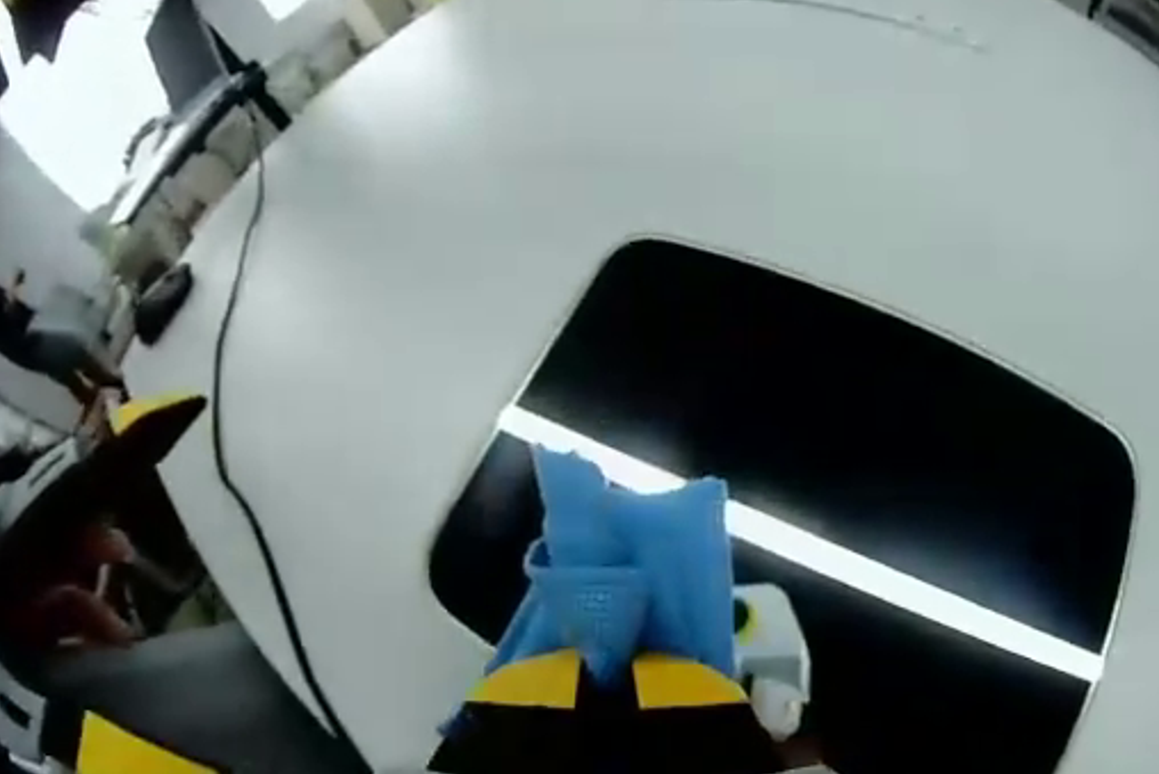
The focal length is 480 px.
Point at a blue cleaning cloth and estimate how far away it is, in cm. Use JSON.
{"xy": [630, 574], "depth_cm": 10.4}
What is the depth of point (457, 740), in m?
0.069
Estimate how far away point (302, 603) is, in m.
0.176
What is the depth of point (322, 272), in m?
0.258
